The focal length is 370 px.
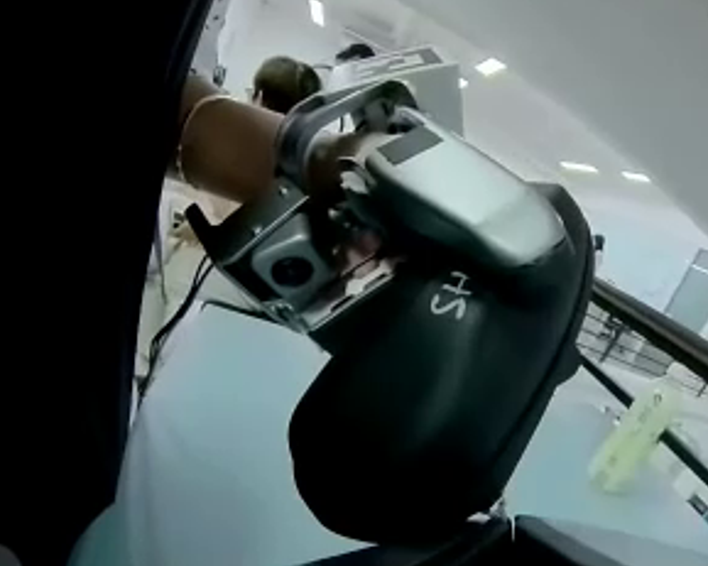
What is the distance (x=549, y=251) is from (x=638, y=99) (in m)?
3.800

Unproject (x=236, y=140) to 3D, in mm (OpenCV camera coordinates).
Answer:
(-67, -76, 212)

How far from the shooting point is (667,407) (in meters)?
0.349

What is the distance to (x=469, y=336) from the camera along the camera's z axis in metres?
0.094

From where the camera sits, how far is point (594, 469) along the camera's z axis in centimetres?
42.1

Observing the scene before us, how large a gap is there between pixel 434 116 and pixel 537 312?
12.7cm

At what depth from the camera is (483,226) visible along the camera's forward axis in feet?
0.308

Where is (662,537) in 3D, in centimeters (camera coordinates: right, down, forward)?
(39.3, 36.0, 31.1)

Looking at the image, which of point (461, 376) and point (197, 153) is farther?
point (197, 153)

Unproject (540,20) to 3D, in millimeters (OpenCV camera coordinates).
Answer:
(1299, -2242, 2513)

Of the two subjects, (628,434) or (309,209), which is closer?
(309,209)

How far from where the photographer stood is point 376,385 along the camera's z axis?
98 millimetres

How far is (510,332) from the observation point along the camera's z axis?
0.093m

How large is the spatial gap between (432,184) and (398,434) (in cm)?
7.2

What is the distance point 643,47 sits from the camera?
2.115 m

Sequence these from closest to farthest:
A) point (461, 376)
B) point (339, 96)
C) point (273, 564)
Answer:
point (461, 376), point (339, 96), point (273, 564)

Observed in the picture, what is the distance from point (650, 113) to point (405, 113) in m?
3.852

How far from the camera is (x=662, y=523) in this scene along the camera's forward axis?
339 mm

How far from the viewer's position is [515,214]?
0.303ft

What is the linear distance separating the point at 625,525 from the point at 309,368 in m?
0.508

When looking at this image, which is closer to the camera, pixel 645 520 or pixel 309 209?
pixel 309 209

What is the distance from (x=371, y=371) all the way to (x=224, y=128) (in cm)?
17.2

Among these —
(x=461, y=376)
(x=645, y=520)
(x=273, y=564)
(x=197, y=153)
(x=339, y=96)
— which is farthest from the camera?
(x=645, y=520)
